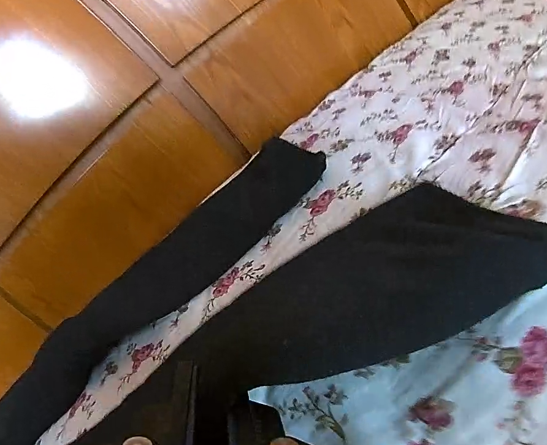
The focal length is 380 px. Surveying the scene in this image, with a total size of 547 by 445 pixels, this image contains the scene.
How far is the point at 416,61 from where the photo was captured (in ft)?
1.317

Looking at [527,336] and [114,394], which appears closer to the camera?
[527,336]

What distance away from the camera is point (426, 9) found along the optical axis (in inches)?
21.06

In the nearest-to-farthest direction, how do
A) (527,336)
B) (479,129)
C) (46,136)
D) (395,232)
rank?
(527,336)
(395,232)
(479,129)
(46,136)

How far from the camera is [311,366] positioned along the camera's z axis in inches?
5.98

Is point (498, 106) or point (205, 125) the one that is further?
point (205, 125)

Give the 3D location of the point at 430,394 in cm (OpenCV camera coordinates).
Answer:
(6.7, 6.7, 13.4)

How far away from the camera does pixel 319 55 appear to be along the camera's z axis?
1.638 ft

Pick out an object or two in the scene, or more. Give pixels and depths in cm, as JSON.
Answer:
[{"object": "pants", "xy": [382, 291], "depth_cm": 16.6}]

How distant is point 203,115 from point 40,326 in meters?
0.385

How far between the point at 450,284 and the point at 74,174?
1.437ft

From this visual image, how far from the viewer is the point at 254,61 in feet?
1.544

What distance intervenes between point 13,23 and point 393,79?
18.11 inches

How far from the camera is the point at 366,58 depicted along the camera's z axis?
0.524 meters

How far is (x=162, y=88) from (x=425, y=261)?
1.283 feet

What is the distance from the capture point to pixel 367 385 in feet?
0.509

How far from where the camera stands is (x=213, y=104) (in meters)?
0.470

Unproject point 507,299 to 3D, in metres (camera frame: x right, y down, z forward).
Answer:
(0.103, 0.029, 0.139)
